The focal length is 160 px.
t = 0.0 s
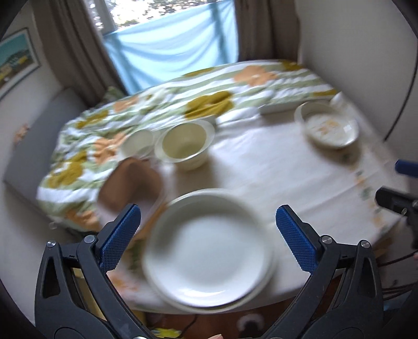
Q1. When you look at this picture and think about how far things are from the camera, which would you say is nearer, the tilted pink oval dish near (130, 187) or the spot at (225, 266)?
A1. The spot at (225, 266), it seems.

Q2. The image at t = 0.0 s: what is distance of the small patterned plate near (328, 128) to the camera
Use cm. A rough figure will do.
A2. The depth is 34 centimetres.

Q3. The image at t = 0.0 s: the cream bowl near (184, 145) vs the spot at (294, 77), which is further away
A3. I think the spot at (294, 77).

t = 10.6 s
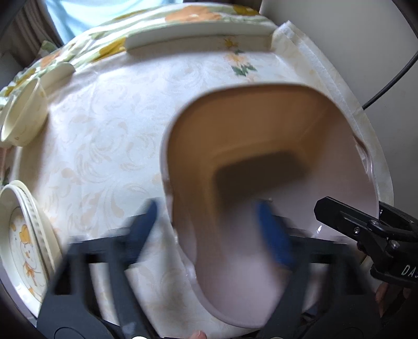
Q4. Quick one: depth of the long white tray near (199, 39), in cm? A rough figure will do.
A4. 22 centimetres from the camera.

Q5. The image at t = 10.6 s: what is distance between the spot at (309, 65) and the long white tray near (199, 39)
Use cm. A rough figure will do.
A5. Somewhere around 19 centimetres.

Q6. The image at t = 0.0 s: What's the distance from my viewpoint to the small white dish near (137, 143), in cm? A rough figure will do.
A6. I'd say 42 centimetres.

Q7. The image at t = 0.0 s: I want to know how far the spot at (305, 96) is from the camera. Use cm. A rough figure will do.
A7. The depth is 76 centimetres.

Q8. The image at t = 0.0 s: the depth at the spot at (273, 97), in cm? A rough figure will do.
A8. 81 centimetres.

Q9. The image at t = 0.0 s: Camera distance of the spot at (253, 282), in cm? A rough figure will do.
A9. That's 17 centimetres.

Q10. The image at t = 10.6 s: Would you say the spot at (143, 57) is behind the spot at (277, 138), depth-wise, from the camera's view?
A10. yes

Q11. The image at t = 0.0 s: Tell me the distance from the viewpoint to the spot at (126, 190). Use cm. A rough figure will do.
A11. It's about 34 centimetres away.

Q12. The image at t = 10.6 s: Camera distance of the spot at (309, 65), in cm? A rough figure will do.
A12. Roughly 18 centimetres.

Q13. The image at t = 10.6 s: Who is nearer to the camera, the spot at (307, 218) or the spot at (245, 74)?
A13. The spot at (307, 218) is closest.

